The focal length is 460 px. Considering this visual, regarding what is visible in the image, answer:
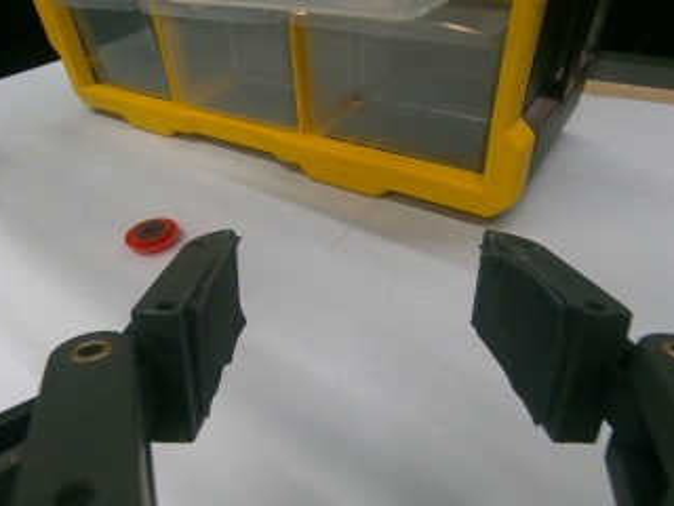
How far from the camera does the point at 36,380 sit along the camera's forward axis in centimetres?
18.4

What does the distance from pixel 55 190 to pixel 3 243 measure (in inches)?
2.34

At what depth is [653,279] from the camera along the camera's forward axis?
0.216 meters

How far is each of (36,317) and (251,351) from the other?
11.0cm

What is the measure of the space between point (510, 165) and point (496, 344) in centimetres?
14.1

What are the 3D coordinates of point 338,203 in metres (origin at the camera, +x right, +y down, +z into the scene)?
(0.000, -0.030, 0.278)

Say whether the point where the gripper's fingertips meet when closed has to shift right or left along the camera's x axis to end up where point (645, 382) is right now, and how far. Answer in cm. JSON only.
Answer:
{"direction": "right", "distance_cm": 4.0}

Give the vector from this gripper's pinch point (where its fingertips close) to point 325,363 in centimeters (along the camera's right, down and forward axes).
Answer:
(-1.0, 3.9, 7.5)

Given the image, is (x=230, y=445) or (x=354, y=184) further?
(x=354, y=184)

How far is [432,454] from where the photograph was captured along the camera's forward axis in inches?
6.15

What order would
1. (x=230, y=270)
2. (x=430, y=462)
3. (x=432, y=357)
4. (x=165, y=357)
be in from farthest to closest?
(x=432, y=357)
(x=430, y=462)
(x=230, y=270)
(x=165, y=357)

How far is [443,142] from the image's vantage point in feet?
0.807

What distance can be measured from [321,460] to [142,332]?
0.105 meters

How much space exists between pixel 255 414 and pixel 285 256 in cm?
9.2

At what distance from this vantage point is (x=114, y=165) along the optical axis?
1.087ft

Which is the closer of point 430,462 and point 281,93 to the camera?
point 430,462

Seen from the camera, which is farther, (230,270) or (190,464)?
(190,464)

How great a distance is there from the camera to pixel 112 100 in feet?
1.236

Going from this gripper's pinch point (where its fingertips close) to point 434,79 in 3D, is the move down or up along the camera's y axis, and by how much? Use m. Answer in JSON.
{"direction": "up", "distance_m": 0.093}

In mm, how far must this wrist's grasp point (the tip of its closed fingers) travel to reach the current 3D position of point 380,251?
130

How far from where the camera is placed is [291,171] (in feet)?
1.018

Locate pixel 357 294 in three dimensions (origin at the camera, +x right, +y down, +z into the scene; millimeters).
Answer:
(9, 19, 218)

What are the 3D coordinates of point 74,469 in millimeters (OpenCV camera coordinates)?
(-28, 23, 48)

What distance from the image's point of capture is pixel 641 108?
357 millimetres

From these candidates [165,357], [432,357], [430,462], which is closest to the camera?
[165,357]

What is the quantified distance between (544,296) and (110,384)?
0.234ft

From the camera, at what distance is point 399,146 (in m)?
0.263
